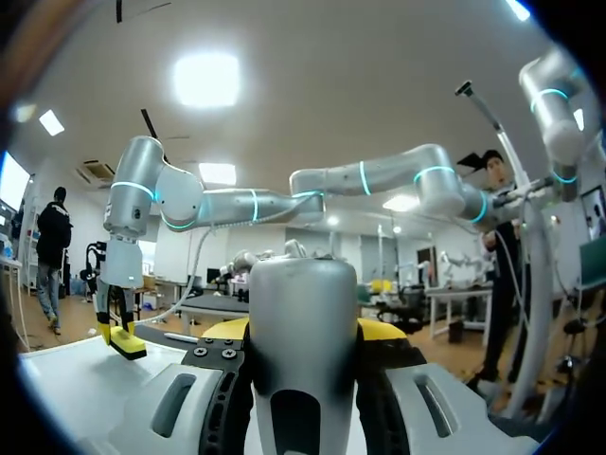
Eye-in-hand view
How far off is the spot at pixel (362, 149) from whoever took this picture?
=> approximately 245 cm
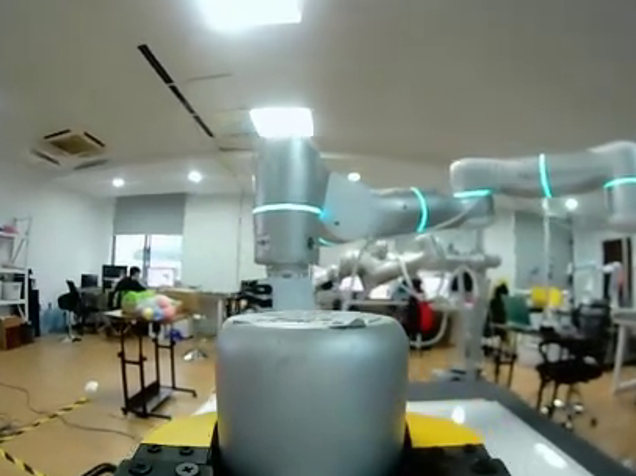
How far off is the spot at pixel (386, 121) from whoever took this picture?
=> approximately 321 cm
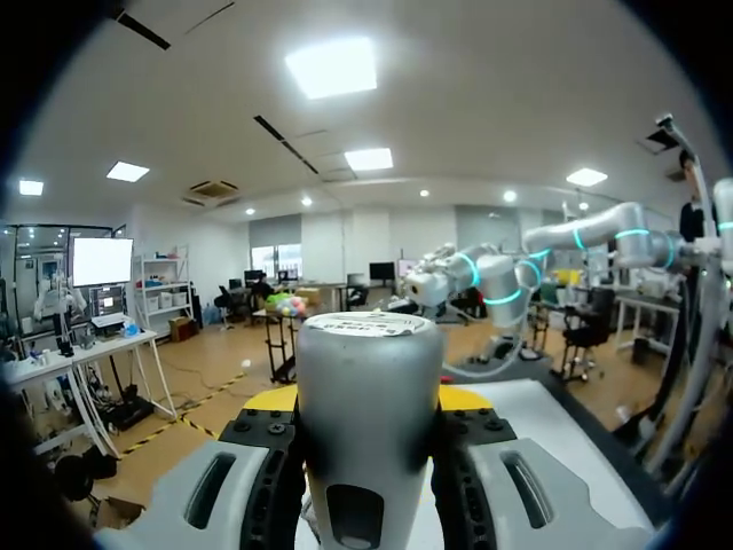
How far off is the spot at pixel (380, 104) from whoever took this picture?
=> approximately 181 cm
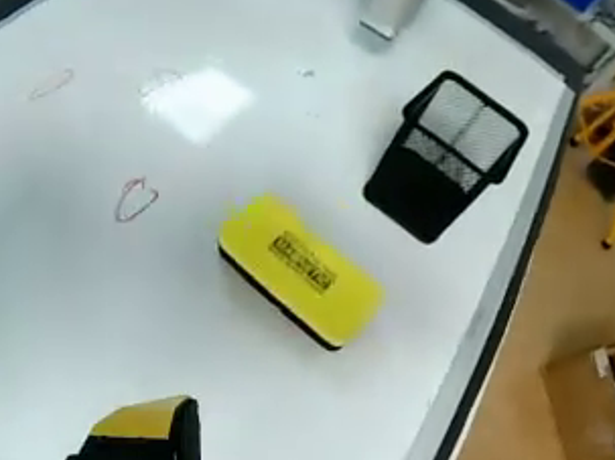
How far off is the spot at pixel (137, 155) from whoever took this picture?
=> approximately 32 cm
